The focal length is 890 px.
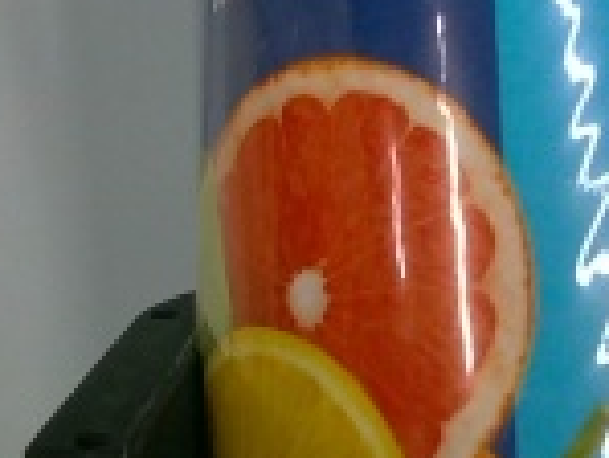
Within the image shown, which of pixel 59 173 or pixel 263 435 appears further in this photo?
pixel 59 173

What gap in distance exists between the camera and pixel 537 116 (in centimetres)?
7.8

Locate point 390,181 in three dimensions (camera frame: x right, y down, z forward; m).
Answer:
(0.008, -0.004, 0.079)

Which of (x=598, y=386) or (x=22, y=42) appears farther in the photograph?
(x=22, y=42)

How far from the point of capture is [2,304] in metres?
0.205

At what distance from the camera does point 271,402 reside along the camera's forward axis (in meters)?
0.081

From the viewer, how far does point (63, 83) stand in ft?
0.708

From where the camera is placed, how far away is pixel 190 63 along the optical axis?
221mm

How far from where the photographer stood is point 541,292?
0.074m

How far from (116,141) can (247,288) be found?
13.8 centimetres

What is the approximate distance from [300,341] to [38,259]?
0.141 m

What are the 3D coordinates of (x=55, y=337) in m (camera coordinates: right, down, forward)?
(-0.054, 0.024, 0.206)

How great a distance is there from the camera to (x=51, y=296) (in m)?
0.207

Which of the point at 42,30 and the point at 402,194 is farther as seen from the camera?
the point at 42,30

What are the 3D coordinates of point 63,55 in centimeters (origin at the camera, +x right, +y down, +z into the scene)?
(-5.4, -4.0, 21.7)

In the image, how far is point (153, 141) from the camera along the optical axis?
217 mm

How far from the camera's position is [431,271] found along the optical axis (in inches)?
3.01

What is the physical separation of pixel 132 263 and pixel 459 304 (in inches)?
5.74

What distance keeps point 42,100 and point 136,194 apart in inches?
1.16
